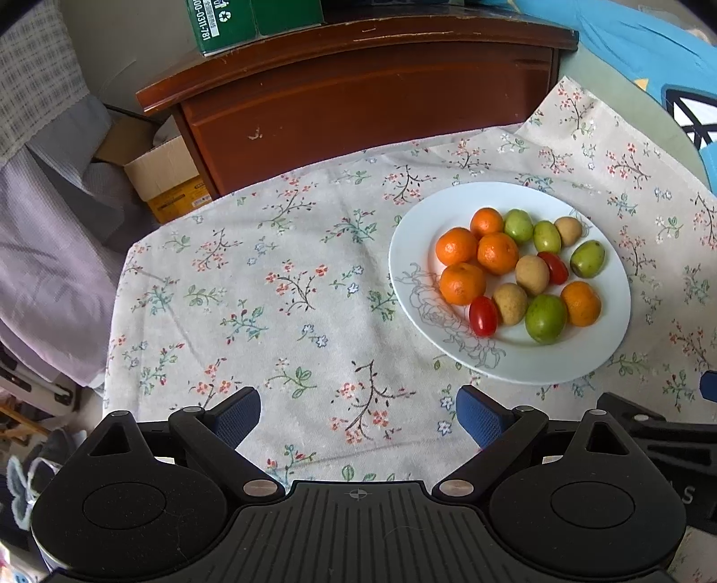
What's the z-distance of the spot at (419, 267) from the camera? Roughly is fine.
Estimated at 0.25 m.

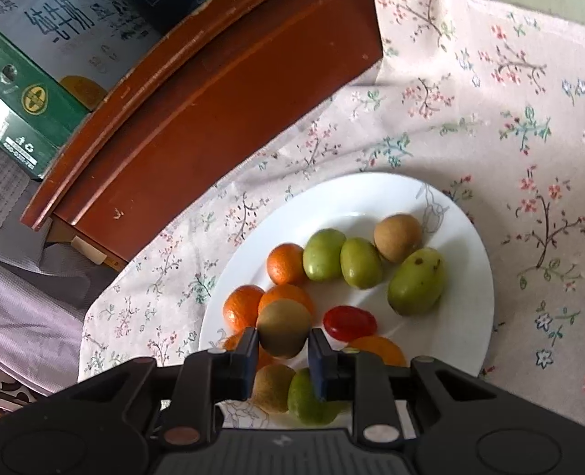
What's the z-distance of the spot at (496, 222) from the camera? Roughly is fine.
Estimated at 0.18 m.

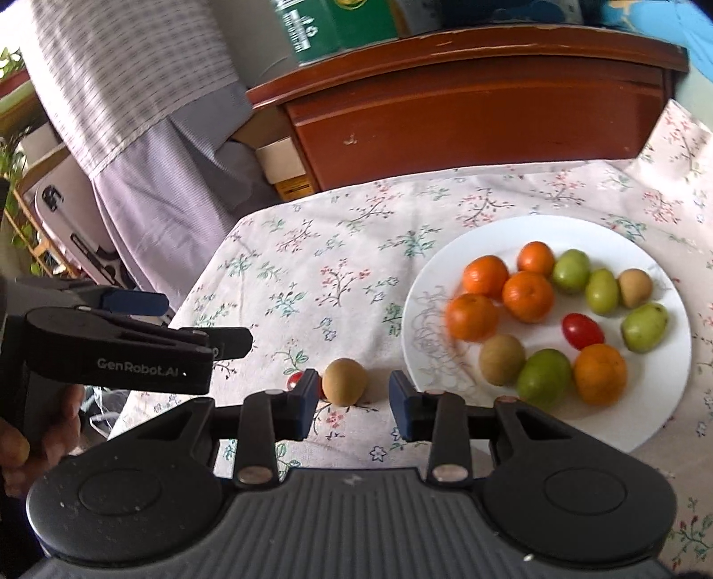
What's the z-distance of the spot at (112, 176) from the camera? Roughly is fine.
Estimated at 0.47 m.

